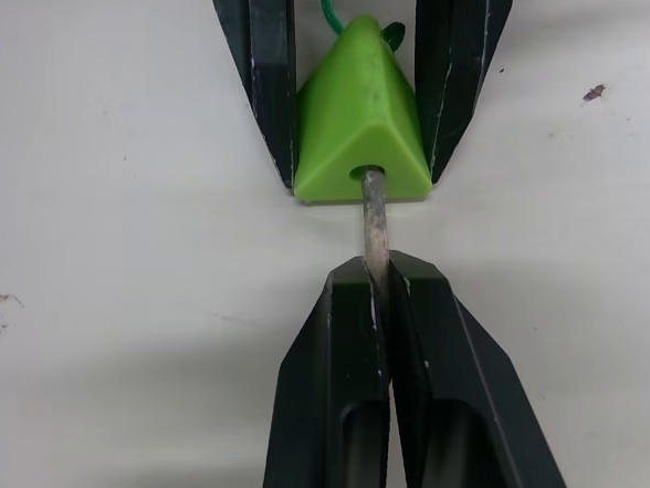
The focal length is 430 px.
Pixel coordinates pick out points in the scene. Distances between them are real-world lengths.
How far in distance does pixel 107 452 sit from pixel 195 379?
2.3cm

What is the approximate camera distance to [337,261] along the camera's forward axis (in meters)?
0.102

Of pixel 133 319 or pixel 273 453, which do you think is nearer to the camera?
pixel 273 453

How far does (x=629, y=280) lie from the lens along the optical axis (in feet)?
0.334

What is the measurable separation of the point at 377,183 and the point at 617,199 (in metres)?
0.063

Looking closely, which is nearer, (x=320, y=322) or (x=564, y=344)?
(x=320, y=322)

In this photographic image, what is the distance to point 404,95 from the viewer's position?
97 mm

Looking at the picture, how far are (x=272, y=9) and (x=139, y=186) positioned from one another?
53mm

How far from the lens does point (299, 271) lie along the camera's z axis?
0.334ft

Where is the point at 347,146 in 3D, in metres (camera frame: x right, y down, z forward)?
(0.005, -0.020, 0.089)

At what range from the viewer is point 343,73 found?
95 millimetres

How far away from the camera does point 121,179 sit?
107 mm

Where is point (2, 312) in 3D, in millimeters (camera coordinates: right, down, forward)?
(-74, 16, 100)

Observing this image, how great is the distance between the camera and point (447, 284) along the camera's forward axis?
0.259ft

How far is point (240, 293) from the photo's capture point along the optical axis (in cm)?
10.1

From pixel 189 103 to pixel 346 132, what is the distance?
0.047 m

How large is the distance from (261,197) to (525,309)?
6.8 cm

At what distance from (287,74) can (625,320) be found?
3.73 inches

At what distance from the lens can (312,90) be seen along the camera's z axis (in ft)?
0.339

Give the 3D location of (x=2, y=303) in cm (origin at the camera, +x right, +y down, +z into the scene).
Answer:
(-7.5, 1.4, 10.1)

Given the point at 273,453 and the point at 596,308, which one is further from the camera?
the point at 596,308
